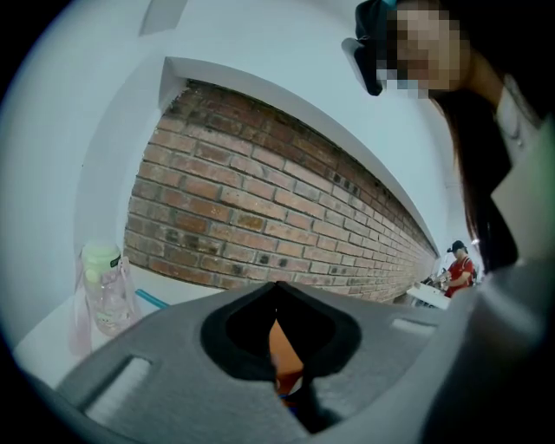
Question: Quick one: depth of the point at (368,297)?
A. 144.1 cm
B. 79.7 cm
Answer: B. 79.7 cm

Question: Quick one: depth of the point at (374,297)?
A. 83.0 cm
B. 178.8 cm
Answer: A. 83.0 cm

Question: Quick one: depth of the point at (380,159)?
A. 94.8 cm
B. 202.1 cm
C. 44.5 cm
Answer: C. 44.5 cm

